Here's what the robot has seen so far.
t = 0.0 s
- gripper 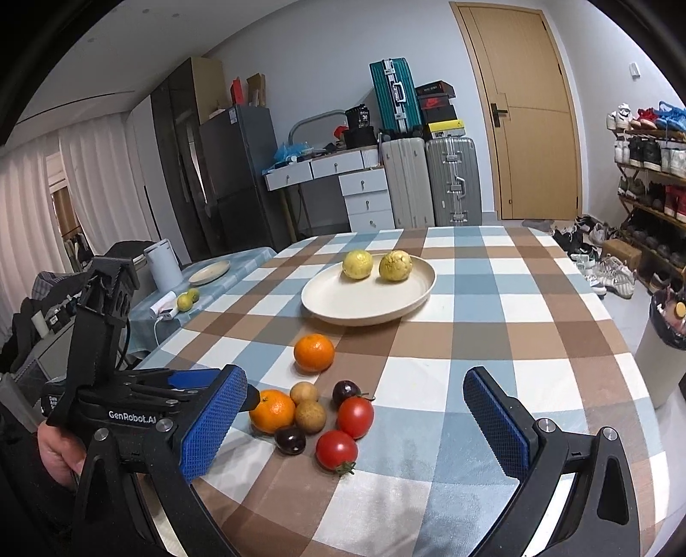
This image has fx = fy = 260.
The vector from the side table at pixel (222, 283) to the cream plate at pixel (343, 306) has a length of 681 millimeters.
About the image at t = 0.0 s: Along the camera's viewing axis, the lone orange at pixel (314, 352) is 259 millimeters out.
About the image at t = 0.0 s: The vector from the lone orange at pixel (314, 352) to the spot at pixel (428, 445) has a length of 143 millimeters.
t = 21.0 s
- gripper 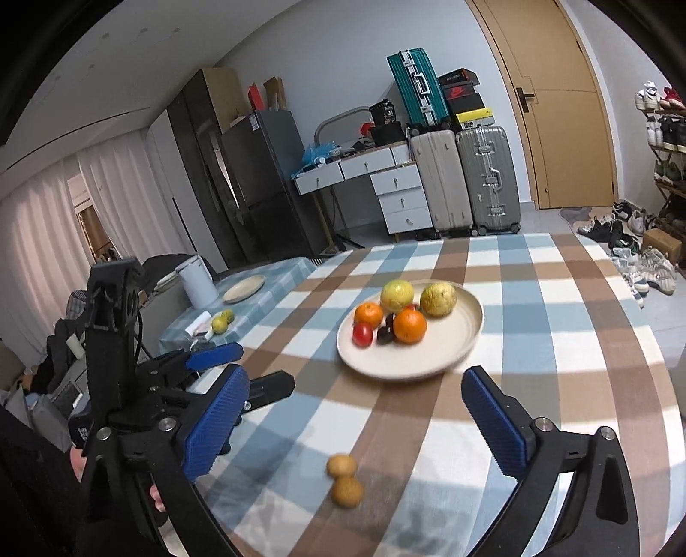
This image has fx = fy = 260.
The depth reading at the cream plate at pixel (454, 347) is 301 millimeters.
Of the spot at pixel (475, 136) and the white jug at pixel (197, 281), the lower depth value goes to the white jug at pixel (197, 281).
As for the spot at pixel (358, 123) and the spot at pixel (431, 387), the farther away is the spot at pixel (358, 123).
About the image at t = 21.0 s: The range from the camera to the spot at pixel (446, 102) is 1389 millimeters.
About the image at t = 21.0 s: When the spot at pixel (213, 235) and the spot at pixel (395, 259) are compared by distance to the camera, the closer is the spot at pixel (395, 259).
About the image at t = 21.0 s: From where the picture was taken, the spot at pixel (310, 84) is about 1877 millimeters away.
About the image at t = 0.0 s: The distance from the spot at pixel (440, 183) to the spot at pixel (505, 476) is 1851 millimeters.
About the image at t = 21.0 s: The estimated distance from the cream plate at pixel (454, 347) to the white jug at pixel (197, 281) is 1136 millimeters.
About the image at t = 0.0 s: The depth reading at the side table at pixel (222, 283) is 872 millimeters.
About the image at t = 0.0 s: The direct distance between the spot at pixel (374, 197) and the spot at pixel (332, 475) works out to 1914 millimeters.
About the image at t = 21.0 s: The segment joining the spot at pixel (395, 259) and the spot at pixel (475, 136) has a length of 1377 millimeters.
